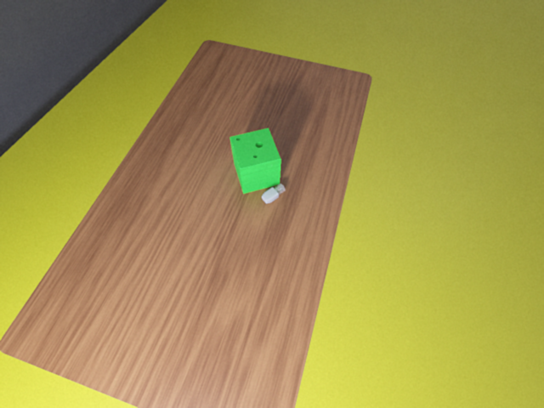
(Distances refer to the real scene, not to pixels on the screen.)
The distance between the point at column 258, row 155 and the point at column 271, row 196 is 6.8 cm.
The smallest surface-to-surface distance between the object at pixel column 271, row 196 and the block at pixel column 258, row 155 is 0.5 cm.
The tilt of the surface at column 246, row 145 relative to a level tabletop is 0°.
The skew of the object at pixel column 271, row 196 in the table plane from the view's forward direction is 51°.
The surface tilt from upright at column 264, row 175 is 0°.
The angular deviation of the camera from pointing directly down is 28°.
